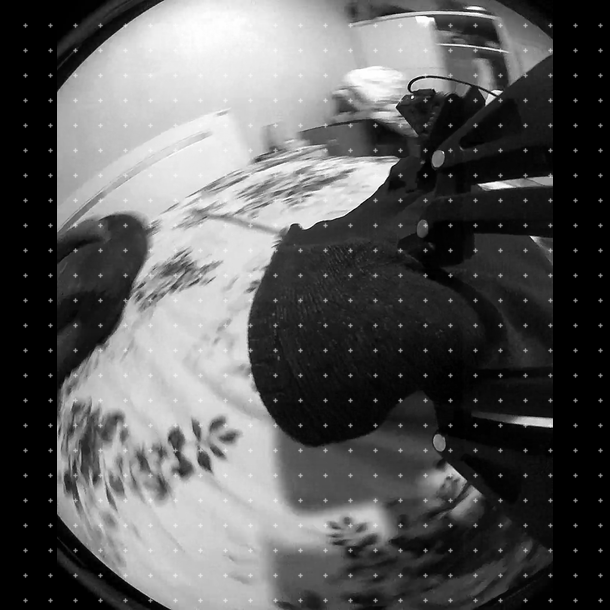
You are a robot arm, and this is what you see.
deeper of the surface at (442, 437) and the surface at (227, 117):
surface at (227, 117)
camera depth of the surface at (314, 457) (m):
0.14
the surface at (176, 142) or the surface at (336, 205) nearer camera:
surface at (336, 205)
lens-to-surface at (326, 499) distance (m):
0.11
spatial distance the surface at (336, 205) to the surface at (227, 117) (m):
1.34
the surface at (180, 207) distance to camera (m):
0.87
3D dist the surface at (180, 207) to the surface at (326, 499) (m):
1.13
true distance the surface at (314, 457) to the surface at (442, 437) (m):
0.10
